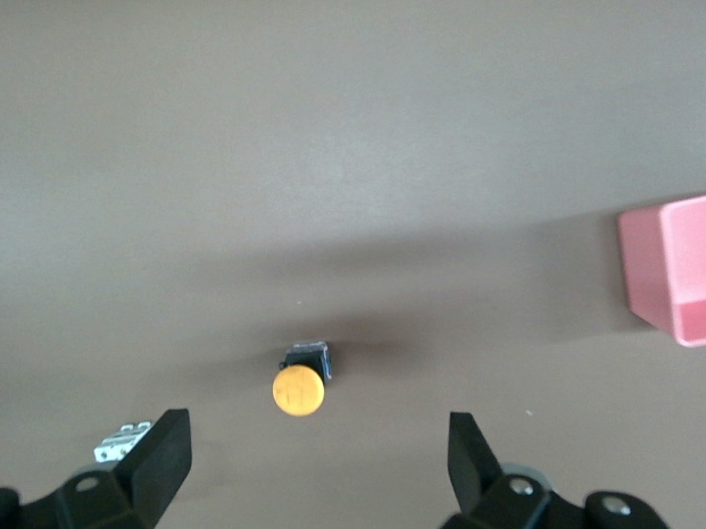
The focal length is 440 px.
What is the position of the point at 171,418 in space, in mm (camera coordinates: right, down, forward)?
(-58, 49, 140)

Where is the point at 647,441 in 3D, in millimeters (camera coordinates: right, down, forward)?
(276, 166, 409)

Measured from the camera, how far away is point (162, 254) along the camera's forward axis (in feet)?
1.316

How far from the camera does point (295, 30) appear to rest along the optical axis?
37.7cm

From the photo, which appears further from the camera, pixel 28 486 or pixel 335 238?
pixel 28 486

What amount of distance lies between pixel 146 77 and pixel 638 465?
576mm

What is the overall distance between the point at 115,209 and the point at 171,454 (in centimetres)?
32.7

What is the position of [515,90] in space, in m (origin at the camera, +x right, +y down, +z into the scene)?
(0.140, -0.151, 0.378)

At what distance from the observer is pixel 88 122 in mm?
390

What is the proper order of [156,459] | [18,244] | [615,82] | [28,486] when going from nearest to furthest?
1. [156,459]
2. [615,82]
3. [18,244]
4. [28,486]

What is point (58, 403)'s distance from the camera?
1.375 ft

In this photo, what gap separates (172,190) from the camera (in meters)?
0.394

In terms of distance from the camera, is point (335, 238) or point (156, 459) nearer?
point (156, 459)

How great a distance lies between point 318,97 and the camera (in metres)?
0.382

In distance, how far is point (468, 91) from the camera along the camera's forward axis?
379 mm

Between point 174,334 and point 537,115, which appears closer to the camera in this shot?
point 537,115

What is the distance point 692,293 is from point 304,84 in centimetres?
39.4

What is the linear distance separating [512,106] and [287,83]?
196mm

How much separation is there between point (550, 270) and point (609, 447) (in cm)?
18.0

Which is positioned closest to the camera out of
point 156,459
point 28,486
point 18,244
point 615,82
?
point 156,459

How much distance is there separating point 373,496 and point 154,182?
1.180 ft

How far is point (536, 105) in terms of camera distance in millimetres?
379

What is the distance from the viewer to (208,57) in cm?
38.1
